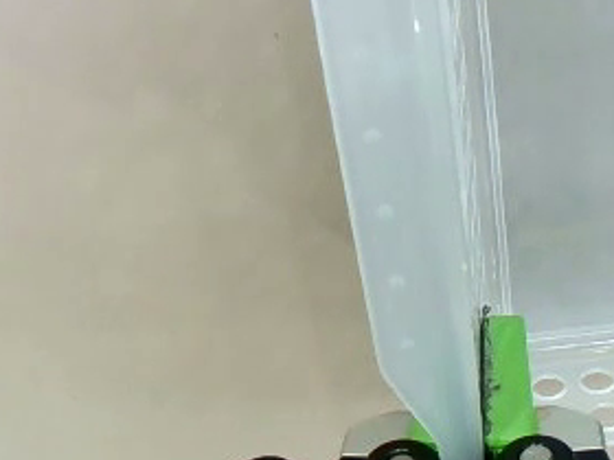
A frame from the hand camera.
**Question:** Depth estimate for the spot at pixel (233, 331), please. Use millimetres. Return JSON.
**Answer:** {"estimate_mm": 203}

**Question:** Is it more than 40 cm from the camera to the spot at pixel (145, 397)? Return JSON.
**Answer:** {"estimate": false}

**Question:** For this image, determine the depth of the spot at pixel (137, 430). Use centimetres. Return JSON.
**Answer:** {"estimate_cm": 22.6}

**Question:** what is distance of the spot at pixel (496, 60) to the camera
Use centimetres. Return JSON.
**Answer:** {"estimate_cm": 17.2}

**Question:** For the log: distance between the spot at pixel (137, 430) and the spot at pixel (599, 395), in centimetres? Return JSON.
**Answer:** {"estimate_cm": 12.9}

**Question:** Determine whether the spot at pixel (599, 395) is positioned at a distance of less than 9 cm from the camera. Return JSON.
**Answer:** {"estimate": false}

